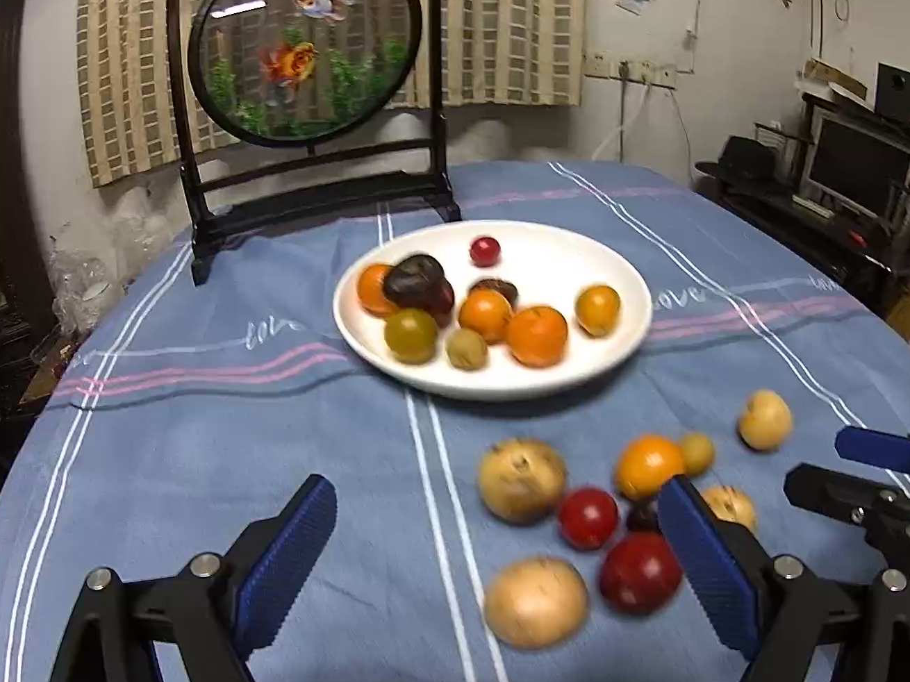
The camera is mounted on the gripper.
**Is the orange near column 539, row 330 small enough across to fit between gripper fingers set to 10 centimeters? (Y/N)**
Y

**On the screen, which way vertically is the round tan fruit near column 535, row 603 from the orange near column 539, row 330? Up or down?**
down

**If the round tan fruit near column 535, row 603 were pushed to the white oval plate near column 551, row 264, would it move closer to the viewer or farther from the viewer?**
farther

